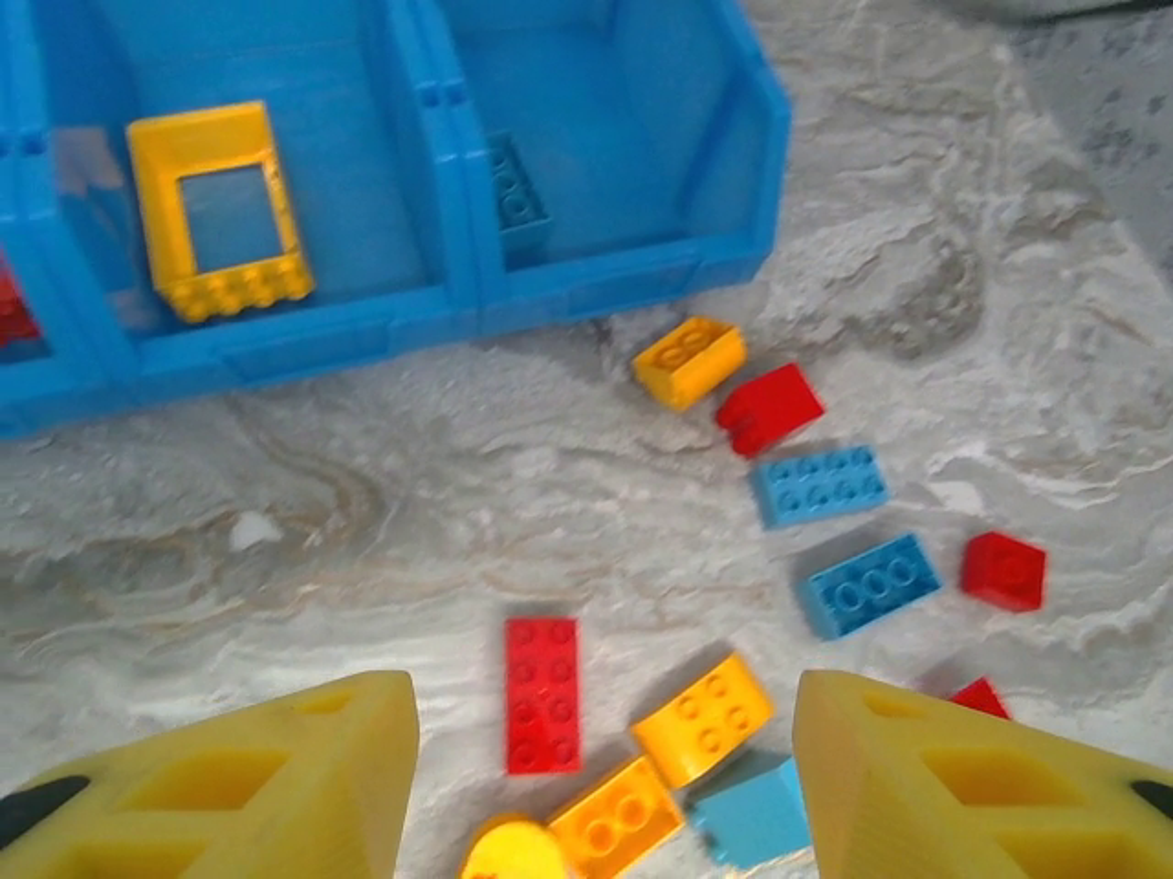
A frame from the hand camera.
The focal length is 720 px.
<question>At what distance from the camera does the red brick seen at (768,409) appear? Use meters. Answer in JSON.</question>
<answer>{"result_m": 0.358}</answer>
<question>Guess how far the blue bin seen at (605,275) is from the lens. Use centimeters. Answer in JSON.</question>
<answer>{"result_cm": 34.2}</answer>
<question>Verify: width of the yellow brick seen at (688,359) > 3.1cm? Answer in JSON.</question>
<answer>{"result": true}</answer>
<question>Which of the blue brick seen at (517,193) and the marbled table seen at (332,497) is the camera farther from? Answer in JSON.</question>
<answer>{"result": "blue brick"}</answer>
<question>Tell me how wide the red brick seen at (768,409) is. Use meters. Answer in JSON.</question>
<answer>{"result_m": 0.033}</answer>
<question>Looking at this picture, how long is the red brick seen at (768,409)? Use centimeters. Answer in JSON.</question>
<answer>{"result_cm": 4.8}</answer>
